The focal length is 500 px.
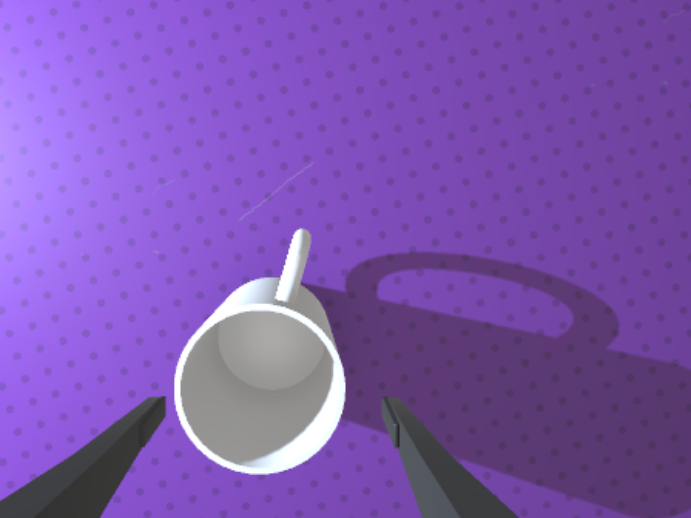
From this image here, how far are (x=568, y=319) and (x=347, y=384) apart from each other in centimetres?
15.8

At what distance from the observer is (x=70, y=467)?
109 millimetres

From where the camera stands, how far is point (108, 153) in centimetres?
32.5

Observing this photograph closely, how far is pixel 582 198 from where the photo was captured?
1.176 ft

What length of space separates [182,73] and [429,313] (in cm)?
23.5

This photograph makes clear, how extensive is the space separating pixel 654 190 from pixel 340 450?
281mm

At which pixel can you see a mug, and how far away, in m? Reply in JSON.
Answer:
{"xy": [262, 375], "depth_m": 0.342}

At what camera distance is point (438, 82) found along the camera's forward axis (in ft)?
1.126

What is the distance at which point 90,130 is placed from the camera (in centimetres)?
32.3

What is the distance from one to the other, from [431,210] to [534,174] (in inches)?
2.95

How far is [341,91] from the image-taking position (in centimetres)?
33.7

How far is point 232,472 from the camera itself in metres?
0.349

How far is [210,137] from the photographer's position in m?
0.331

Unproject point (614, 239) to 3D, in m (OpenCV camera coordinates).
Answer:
(0.183, -0.014, 0.363)

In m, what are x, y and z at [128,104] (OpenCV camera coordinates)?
(-0.147, -0.105, 0.324)
